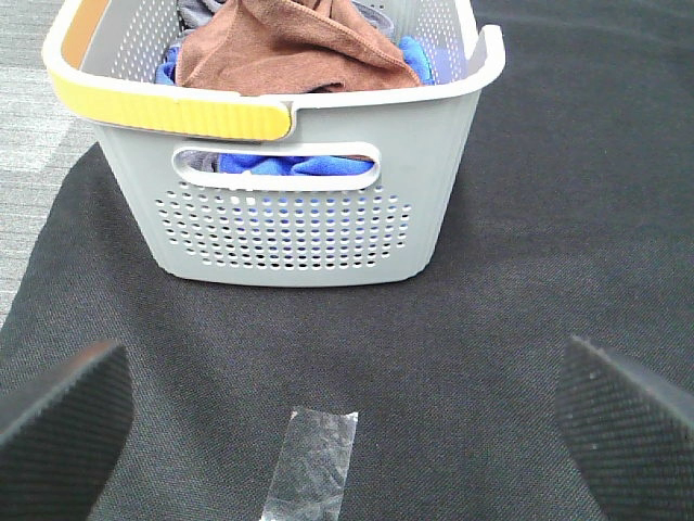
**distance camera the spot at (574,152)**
approximately 21.2 in

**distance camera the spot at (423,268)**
approximately 17.0 in

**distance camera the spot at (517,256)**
approximately 17.8 in

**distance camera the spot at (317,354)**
approximately 15.4 in

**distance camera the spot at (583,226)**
approximately 18.7 in

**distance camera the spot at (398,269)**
approximately 16.3 in

